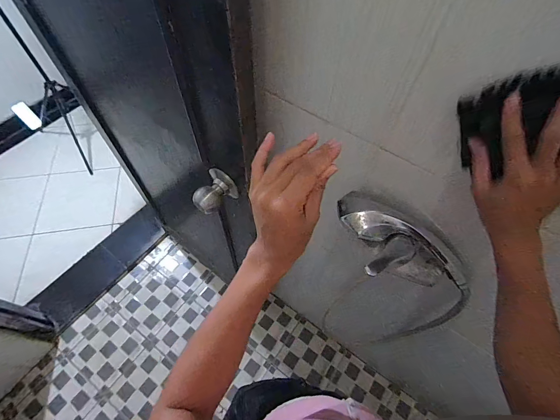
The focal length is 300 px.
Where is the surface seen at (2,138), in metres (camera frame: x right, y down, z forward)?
(-1.696, -0.438, 1.806)

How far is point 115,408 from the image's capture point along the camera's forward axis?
3.837 ft

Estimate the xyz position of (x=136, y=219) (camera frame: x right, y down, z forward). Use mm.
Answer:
(-766, 49, 1576)

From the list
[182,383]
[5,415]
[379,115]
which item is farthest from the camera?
[5,415]

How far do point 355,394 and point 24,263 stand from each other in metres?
1.644

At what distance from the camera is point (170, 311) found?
1356mm

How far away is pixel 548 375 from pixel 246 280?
0.369 m

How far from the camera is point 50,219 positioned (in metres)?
1.566

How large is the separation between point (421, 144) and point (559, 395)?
0.333 metres

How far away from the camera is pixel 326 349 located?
4.346 feet

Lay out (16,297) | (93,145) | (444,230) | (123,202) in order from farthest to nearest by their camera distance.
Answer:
1. (93,145)
2. (123,202)
3. (16,297)
4. (444,230)

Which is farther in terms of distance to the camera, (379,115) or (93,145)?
(93,145)

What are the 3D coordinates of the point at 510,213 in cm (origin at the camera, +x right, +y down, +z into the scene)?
(25.5, 0.4, 32.6)

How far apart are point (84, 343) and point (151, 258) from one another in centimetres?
43.7

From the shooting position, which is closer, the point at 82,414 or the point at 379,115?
the point at 379,115

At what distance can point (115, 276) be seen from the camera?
4.809 ft

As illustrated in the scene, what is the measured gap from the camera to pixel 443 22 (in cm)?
28.6

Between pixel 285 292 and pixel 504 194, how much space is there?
1.206m

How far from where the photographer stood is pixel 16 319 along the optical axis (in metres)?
1.079

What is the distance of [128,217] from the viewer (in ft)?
5.115

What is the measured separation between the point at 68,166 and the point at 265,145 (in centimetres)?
181.5

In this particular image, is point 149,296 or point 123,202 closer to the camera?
point 149,296

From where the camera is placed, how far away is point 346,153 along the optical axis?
477mm
